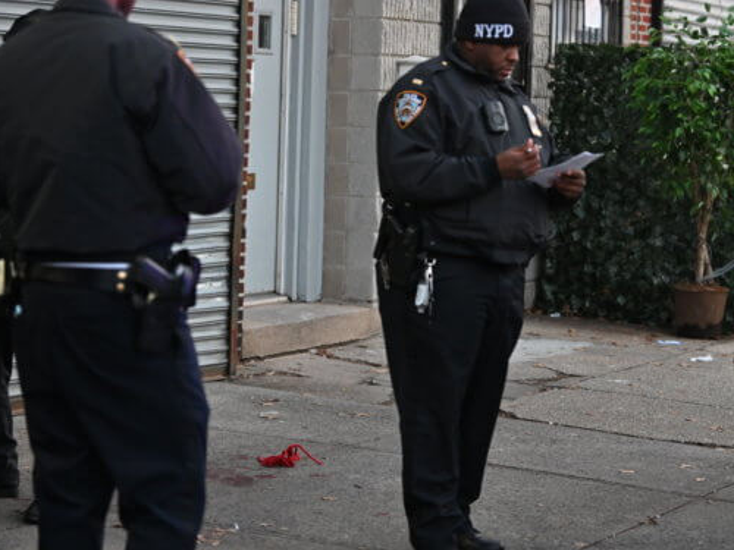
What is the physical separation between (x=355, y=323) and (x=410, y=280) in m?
4.97

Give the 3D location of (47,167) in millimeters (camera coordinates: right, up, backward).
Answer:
(-766, 257, -4014)

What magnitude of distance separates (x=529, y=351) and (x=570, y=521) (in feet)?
14.2

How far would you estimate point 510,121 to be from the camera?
5.67 meters

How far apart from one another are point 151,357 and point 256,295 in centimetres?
641

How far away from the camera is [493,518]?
6.42 metres

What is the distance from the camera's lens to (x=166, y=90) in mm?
3991

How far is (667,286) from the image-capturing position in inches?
467

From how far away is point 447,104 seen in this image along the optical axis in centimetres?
554

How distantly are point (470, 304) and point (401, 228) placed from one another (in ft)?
1.13

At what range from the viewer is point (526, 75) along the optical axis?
12.2m

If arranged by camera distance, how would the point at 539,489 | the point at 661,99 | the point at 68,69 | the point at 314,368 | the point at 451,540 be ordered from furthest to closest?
the point at 661,99 > the point at 314,368 > the point at 539,489 > the point at 451,540 > the point at 68,69

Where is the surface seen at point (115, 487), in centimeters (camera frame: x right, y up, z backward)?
(-64, -54, -428)

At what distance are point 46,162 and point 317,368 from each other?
5.69 meters

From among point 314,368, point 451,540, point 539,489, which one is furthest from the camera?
point 314,368

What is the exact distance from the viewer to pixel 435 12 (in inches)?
431

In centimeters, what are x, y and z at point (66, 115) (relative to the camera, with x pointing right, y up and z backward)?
(-72, 38, -399)

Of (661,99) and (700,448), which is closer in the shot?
(700,448)

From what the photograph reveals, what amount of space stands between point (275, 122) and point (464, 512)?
4.99 meters

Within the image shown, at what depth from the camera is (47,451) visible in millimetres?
4191

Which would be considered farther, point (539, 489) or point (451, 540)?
point (539, 489)

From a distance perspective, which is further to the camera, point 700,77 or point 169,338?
point 700,77

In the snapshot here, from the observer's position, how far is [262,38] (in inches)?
406
